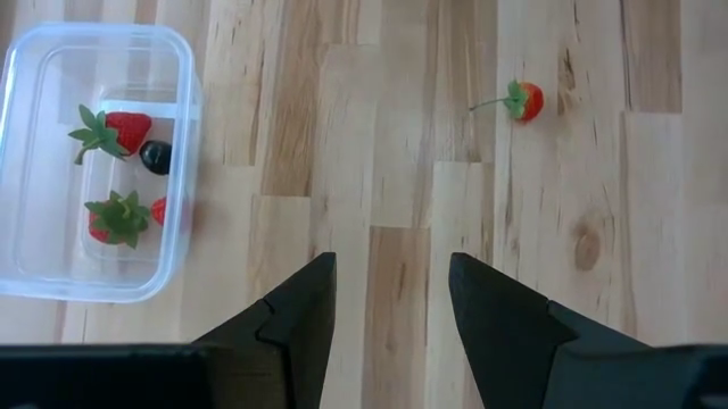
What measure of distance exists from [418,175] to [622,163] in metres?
0.148

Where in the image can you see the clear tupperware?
[98,170]

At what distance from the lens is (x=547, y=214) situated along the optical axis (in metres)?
0.262

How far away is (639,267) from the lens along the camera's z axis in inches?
10.05

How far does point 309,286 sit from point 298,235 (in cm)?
19.0

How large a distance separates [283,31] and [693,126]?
0.314 m

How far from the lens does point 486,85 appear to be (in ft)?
0.905

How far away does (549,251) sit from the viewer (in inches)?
10.19

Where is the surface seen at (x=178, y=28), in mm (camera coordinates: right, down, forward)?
(-152, -144, 294)

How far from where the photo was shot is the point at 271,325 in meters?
0.063

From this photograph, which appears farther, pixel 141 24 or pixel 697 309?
pixel 141 24

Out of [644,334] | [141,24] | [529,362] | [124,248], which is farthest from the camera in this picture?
[141,24]

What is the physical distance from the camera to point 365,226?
26.6 centimetres

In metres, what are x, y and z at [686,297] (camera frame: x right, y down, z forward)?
(0.221, 0.062, 0.251)

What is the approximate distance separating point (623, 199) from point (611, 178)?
0.017 meters

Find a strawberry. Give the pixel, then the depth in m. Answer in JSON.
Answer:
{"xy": [523, 101], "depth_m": 0.251}

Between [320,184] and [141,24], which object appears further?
[141,24]

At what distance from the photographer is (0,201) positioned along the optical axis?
10.98 inches

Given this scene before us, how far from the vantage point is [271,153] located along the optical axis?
276mm
